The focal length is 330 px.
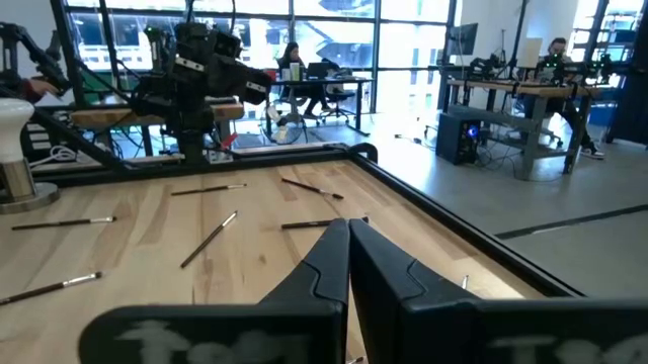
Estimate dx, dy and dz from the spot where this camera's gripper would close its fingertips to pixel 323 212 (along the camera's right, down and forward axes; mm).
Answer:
(-8, 36, 434)

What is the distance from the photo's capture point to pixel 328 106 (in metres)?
4.458

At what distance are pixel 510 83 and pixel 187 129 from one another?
10.410ft

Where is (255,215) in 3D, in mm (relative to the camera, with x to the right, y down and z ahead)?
(-107, 59, 535)

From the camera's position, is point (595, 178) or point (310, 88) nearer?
point (595, 178)

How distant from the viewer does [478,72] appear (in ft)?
12.021

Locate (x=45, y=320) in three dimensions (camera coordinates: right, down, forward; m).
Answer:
(-0.270, 0.137, 0.319)

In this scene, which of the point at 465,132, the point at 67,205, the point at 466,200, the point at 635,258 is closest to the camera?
the point at 67,205

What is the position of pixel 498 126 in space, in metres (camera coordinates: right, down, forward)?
(1.899, -0.565, 3.521)

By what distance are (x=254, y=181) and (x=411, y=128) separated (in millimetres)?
4161

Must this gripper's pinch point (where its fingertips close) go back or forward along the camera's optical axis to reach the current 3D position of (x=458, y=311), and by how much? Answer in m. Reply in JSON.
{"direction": "back", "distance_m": 0.067}

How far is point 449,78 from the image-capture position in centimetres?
388.0

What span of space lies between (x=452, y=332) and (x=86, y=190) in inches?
29.74

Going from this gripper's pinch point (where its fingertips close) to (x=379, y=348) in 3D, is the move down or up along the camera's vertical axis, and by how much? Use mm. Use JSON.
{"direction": "down", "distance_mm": 20}

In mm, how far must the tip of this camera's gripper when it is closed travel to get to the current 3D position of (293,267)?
311

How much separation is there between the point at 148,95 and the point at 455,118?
3155 mm

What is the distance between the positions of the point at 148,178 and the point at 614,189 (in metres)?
3.612

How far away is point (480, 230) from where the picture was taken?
457mm

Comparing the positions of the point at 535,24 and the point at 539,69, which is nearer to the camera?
the point at 539,69

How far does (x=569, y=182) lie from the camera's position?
2.988 meters

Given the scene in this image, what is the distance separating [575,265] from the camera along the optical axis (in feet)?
5.900

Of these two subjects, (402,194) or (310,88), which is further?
(310,88)

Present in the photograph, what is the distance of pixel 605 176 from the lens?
10.267 feet

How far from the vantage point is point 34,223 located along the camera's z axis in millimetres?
503

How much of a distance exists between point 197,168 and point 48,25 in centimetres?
359.6

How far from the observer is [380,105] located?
194.51 inches

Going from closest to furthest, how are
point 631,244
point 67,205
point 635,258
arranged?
point 67,205 → point 635,258 → point 631,244
